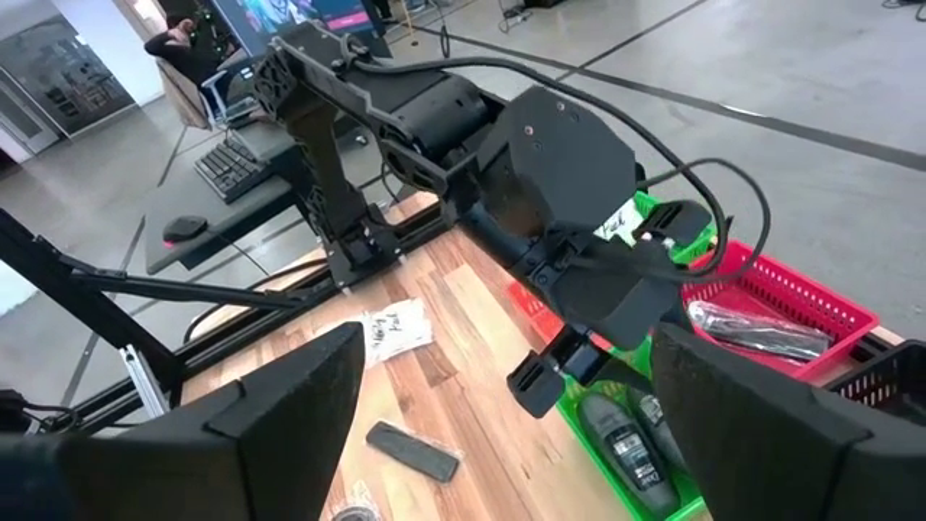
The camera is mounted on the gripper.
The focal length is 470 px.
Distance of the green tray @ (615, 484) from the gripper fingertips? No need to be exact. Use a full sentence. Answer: From the end effector fingertips to the green tray @ (615, 484) it is 35 centimetres.
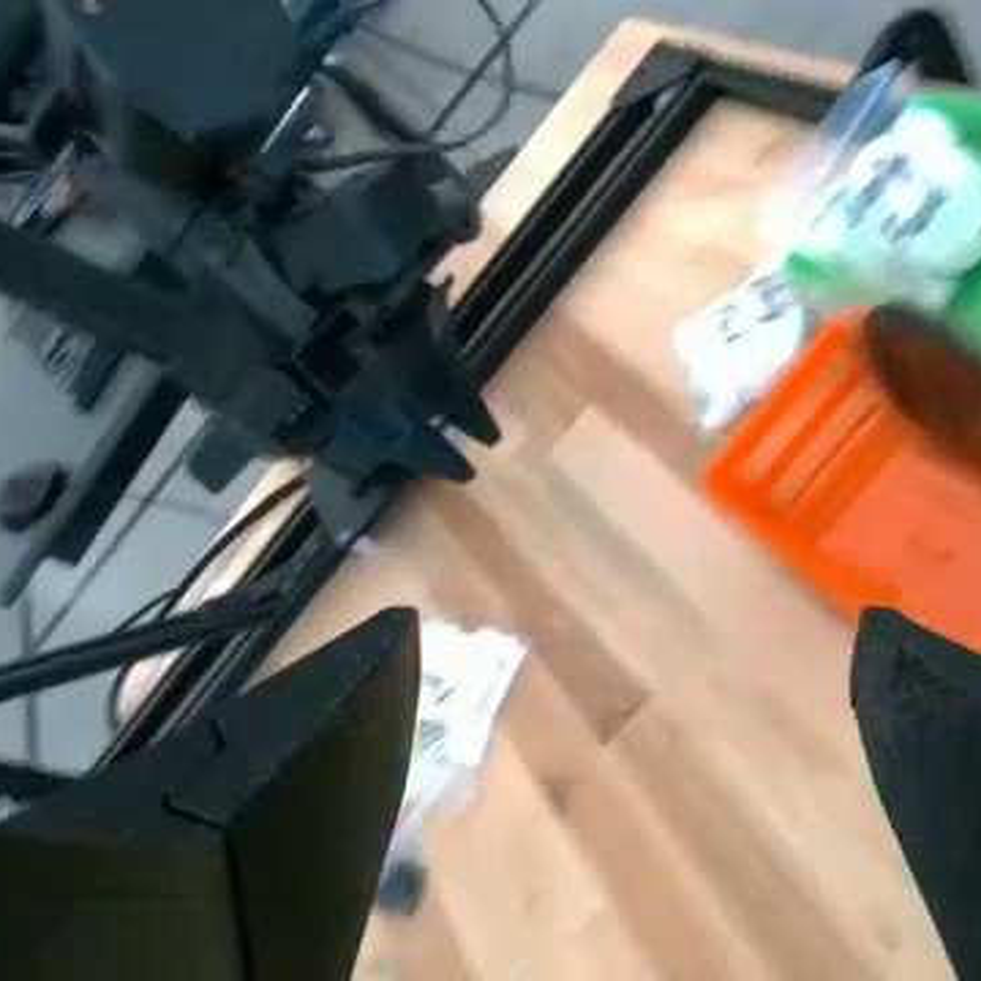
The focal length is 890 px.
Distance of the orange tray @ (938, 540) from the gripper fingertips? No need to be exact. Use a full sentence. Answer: From the end effector fingertips to the orange tray @ (938, 540) it is 33 centimetres.
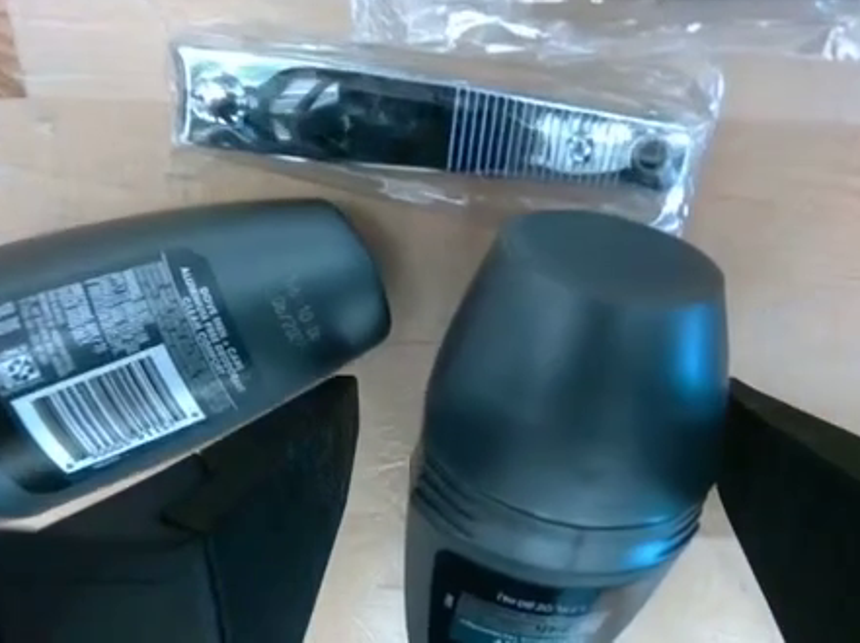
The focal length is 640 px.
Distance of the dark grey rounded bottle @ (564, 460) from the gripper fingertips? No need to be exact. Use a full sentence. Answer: From the end effector fingertips to the dark grey rounded bottle @ (564, 460) it is 3 centimetres.
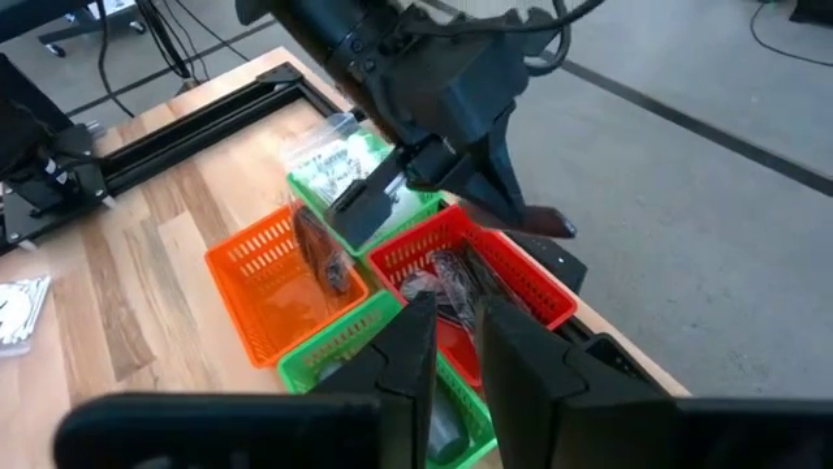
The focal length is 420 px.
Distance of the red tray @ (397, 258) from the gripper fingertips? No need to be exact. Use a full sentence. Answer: From the end effector fingertips to the red tray @ (397, 258) it is 29 centimetres.
